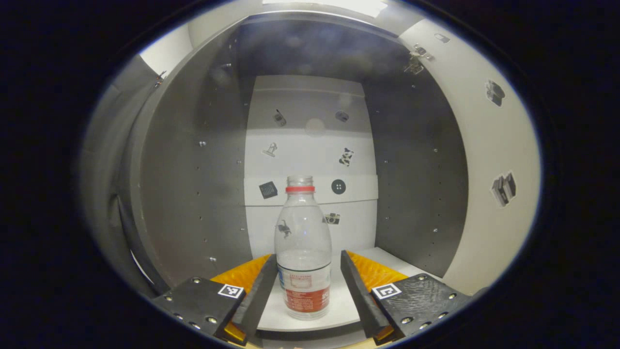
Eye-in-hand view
how far away is pixel (200, 228) from the camera in this shot
Tell me briefly.
5.6 inches.

Does this frame include the bottle? Answer yes or no.
yes

